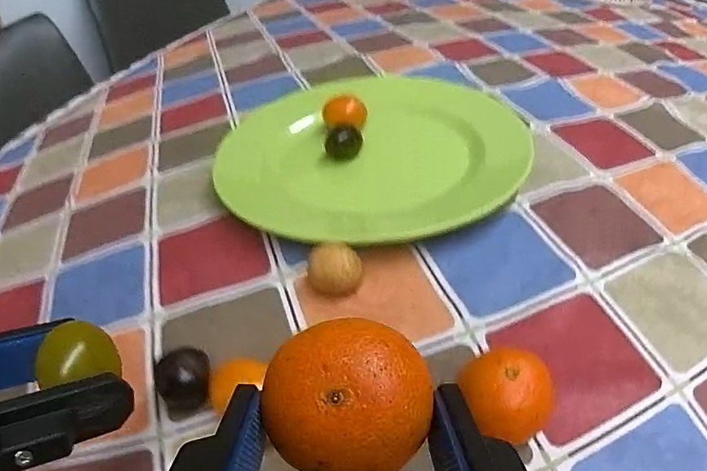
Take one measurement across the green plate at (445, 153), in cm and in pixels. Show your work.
Real size ~ 21.6 cm
Edge pixels: (213, 174), (532, 146)
Size in pixels = sqrt((532 - 213)**2 + (174 - 146)**2) = 320 px
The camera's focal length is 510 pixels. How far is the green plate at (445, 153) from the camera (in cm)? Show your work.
Distance = focal length * real size / size in pixels = 510 * 21.6 / 320 = 34.4 cm
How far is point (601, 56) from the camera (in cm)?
49.2
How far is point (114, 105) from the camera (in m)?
0.523
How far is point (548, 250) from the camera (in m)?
0.270
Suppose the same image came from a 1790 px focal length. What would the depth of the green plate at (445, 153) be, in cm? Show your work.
Distance = focal length * real size / size in pixels = 1790 * 21.6 / 320 = 120.8 cm
